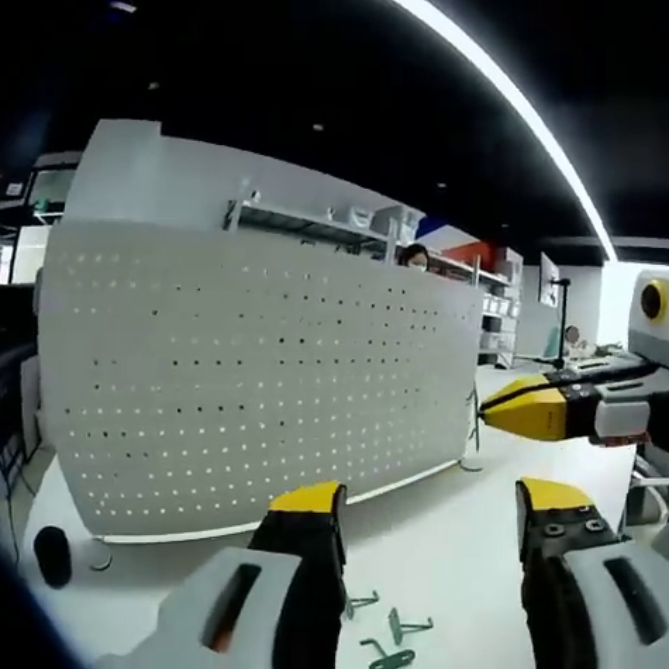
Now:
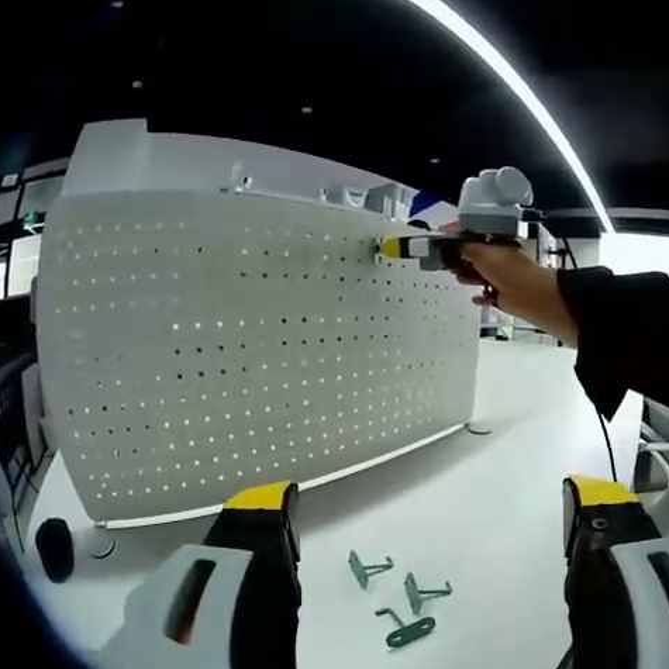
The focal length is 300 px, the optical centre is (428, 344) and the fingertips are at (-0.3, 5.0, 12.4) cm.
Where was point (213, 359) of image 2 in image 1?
[212, 372]
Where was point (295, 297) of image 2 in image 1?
[295, 318]
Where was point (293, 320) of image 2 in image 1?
[292, 340]
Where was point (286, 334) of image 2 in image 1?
[284, 353]
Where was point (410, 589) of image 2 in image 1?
[393, 622]
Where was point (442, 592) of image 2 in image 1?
[424, 626]
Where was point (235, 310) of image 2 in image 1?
[235, 328]
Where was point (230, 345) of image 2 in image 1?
[228, 360]
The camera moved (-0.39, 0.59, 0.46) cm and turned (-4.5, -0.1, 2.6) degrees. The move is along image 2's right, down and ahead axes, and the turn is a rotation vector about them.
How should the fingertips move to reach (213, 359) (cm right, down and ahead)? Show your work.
Match in image 1: (212, 372)
Lens distortion: too large to triangulate
Estimated depth ≈ 25.7 cm
Right of the camera ≈ -22.8 cm
Down from the camera ≈ 1.6 cm
From the fingertips = (right, down, depth) - fingertips = (-22.8, 1.6, 25.7) - (-0.3, 5.0, 12.4) = (-22.5, -3.4, 13.3) cm
Between the fingers? no
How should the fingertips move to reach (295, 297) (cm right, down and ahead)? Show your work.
Match in image 1: (295, 318)
Lens distortion: small
Corrected for the turn = (295, 318) rotated by (4.5, 0.1, -2.6) degrees = (293, 300)
Disparity in y = 300 - 297 = 3 px, too small to triangulate
Estimated depth ≈ 32.1 cm
Right of the camera ≈ -15.5 cm
Down from the camera ≈ -5.4 cm
From the fingertips = (right, down, depth) - fingertips = (-15.5, -5.4, 32.1) - (-0.3, 5.0, 12.4) = (-15.2, -10.4, 19.7) cm
Between the fingers? no
